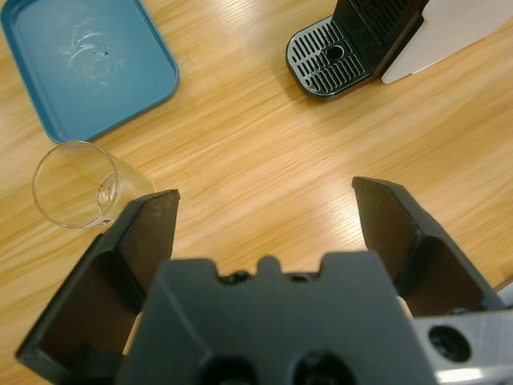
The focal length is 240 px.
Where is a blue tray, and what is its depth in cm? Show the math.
Position in the image: (97, 64)
Endpoints: (24, 81), (153, 24)
Apparent size = √((153 − 24)² + (81 − 24)²) = 141 px
Physical size ≈ 17.1 cm
Distance = focal length × physical size / apparent size = 240 × 17.1 / 141 = 29.1 cm
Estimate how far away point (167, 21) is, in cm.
29.1
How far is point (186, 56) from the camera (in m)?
0.29
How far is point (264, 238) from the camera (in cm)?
27.1
